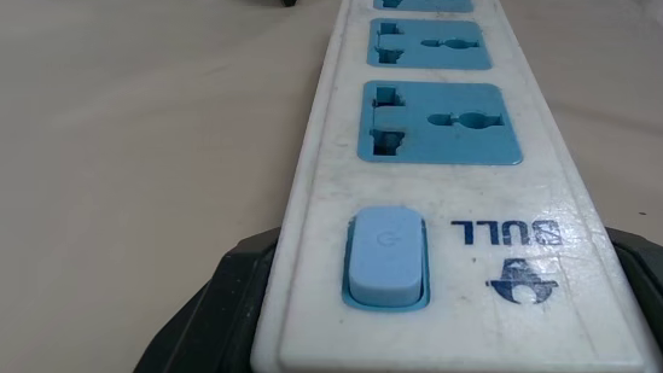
Input: If you covered the half of the photo that does show the power strip, which half would stay visible, left or right?
Output: Left
Input: If this photo were mirrored left to right, would the power strip end up on the left half?
Output: Yes
